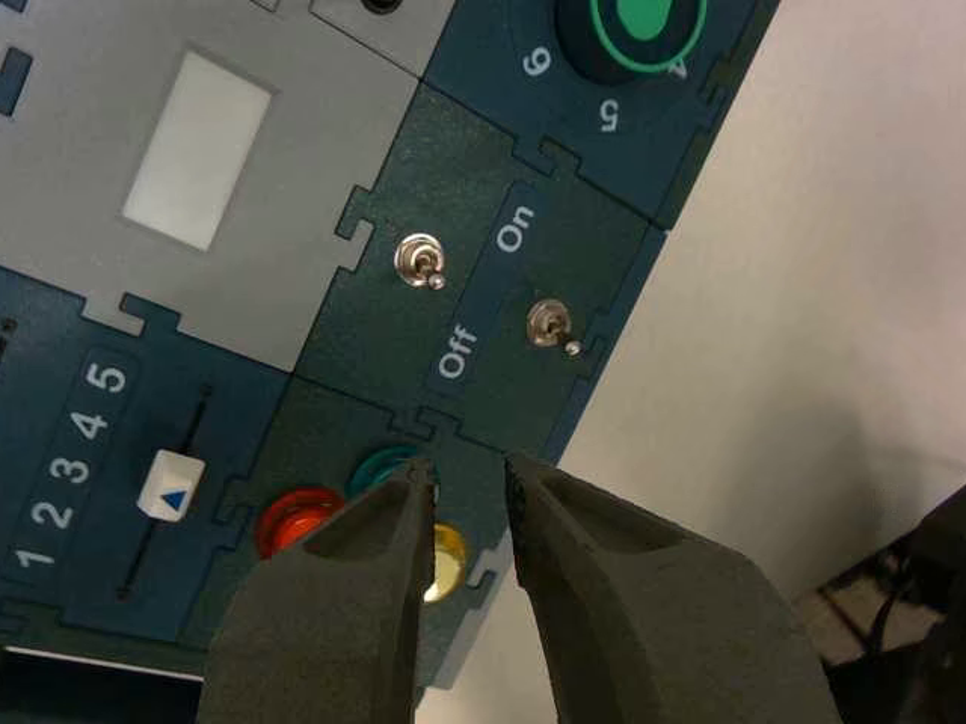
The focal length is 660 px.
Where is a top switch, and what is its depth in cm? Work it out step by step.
Position in the image: (627, 38)
Edges: (562, 42), (695, 42)
Size in pixels = 695 − 562 = 133 px
Actual size ≈ 4.1 cm
Depth = focal length × actual size / size in pixels = 660 × 4.1 / 133 = 20.3 cm
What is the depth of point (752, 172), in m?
0.35
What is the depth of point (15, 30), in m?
0.16
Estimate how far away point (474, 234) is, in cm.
21.6
